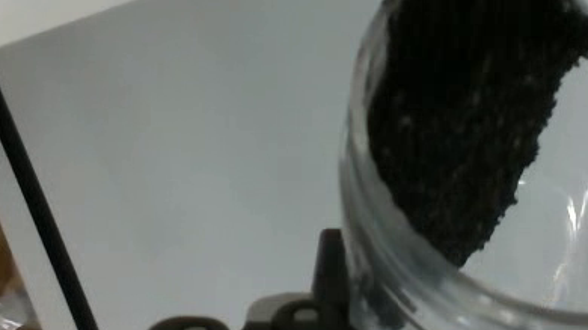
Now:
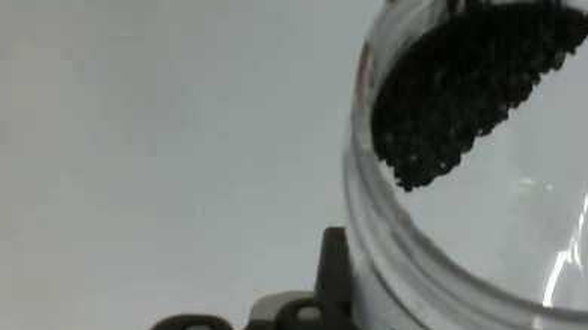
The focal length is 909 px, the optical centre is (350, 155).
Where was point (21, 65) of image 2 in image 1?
[179, 165]
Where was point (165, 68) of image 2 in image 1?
[310, 155]
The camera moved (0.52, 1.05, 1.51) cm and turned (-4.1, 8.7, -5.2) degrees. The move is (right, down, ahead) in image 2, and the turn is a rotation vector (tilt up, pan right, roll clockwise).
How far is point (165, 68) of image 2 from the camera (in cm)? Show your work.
Match in image 1: (310, 155)
Lens distortion: small
Without the rotation = (310, 155) rotated by (4.1, -8.7, 5.2) degrees = (173, 79)
Shift in y = 79 - 68 = 11 px
Pixels from centre = 79 - 155 = -76 px
Depth = (focal length · move down - pixels from centre · move ahead) / shift = (909 · 1.05 - (-76) · 1.51) / 11 = (954.45 - (-114.76)) / 11 = 1069.21 / 11 = 97.2 cm
